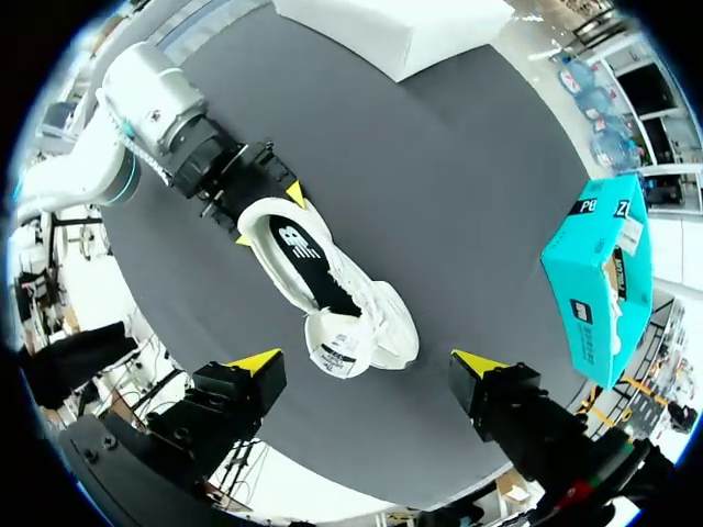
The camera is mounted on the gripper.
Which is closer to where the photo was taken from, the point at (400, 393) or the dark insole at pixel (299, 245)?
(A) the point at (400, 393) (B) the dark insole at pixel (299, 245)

(B) the dark insole at pixel (299, 245)

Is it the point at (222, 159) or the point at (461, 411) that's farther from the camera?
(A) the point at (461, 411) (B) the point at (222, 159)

(A) the point at (461, 411)

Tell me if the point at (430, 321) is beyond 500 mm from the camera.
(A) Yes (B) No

(B) No

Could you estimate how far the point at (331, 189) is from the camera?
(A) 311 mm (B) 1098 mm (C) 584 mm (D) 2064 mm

(A) 311 mm

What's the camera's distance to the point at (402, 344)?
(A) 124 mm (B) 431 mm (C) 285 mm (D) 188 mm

(C) 285 mm

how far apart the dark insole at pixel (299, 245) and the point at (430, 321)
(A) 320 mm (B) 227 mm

(B) 227 mm

